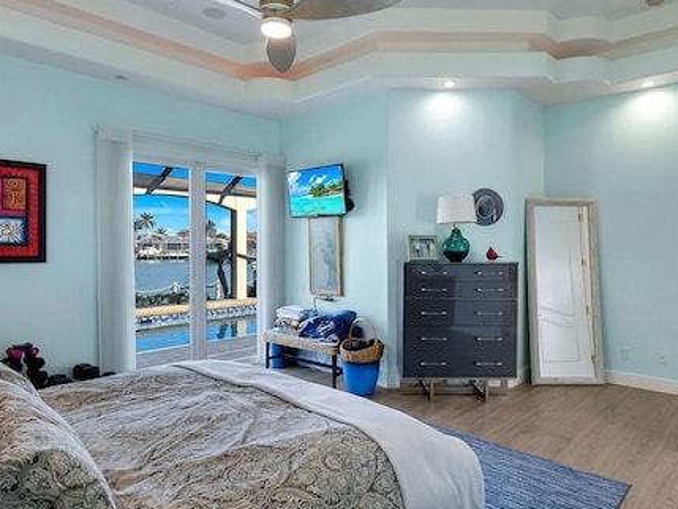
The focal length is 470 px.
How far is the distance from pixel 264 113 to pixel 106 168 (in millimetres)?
1851

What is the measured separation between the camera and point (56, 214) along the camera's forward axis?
4013 mm

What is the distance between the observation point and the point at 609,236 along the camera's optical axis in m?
4.70

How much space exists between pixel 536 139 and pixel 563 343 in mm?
2175

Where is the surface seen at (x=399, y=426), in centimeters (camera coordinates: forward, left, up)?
(200, -26, -74)

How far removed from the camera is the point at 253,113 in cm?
530

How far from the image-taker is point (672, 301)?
14.3 feet

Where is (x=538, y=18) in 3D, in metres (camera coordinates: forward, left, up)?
(3.97, -1.71, 2.02)

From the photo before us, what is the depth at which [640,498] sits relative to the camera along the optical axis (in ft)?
8.42

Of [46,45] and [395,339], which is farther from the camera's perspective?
[395,339]

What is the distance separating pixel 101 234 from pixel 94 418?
249 cm

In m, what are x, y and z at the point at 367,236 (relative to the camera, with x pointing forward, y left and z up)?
(4.75, -0.29, 0.18)

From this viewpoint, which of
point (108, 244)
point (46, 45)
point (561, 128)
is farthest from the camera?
point (561, 128)

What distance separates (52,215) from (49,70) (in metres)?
1.21

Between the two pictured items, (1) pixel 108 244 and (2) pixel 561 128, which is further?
(2) pixel 561 128

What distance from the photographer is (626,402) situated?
4.10 meters

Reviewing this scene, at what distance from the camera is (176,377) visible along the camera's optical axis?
2720mm

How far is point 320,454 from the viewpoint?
169 centimetres

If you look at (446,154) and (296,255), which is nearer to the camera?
(446,154)

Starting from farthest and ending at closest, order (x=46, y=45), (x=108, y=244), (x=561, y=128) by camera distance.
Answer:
(x=561, y=128), (x=108, y=244), (x=46, y=45)

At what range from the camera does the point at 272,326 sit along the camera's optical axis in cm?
539

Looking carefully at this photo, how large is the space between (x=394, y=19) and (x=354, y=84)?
25.3 inches

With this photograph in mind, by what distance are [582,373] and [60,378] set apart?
4772 mm
